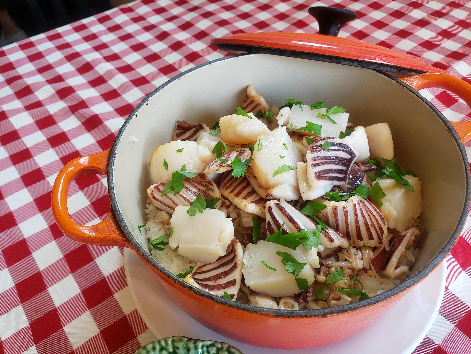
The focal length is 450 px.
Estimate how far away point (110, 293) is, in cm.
40.1
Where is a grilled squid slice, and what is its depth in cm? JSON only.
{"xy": [299, 224], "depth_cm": 32.3}
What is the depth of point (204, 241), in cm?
32.8
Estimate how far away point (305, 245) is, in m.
0.32
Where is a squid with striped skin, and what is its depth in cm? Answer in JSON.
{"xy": [182, 194], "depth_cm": 35.7}
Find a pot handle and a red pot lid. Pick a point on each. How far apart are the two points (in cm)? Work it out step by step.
Pot handle: pixel (62, 211), depth ≈ 31.6 cm
Red pot lid: pixel (326, 51), depth ≈ 36.7 cm
Difference across the image ≈ 23.3 cm
Depth difference = 36.7 - 31.6 = 5.1 cm
Straight-line distance = √(difference across the image² + depth difference²) = √(23.3² + 5.1²) = 23.9 cm
